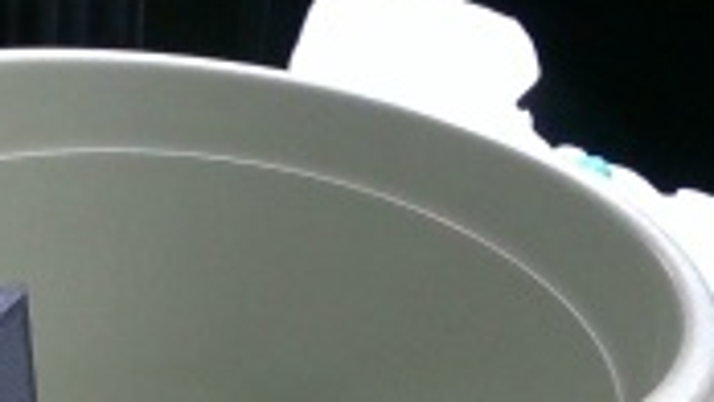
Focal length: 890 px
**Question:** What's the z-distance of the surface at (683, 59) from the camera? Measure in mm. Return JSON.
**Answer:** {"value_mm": 1408}

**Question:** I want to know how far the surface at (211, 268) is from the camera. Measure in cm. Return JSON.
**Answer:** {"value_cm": 27.8}

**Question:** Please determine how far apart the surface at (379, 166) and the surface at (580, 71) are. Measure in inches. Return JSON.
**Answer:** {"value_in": 52.0}

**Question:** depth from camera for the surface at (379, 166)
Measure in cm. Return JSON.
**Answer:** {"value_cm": 27.2}

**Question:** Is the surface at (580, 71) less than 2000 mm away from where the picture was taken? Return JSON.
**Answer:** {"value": true}

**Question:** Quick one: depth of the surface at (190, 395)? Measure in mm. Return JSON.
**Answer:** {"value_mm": 277}

